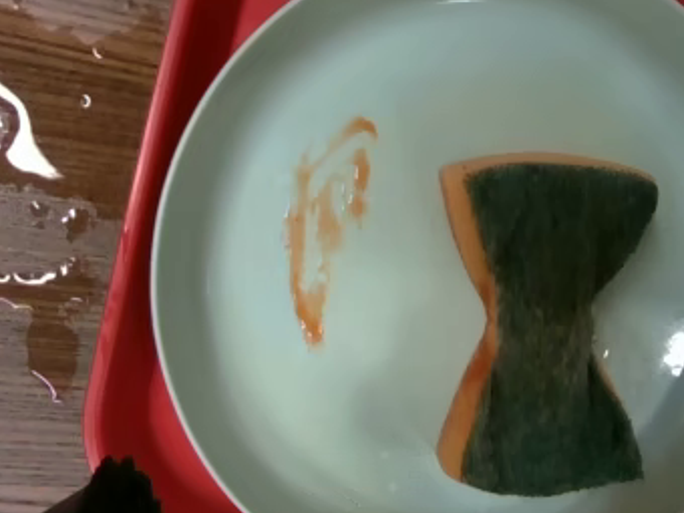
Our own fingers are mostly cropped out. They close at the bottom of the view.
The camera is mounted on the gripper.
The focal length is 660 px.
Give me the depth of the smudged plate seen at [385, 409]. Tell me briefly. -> About 19.7 centimeters from the camera.
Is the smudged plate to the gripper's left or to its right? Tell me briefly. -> For the smudged plate, it's left.
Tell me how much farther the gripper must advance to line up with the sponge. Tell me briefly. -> Roughly 7.1 centimeters ahead of the tips.
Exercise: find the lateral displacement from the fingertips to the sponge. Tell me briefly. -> Estimate: 3.1 centimeters to the right.
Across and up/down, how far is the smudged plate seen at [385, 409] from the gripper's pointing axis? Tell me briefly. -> You'd move 1.2 centimeters to the left and 5.2 centimeters down.
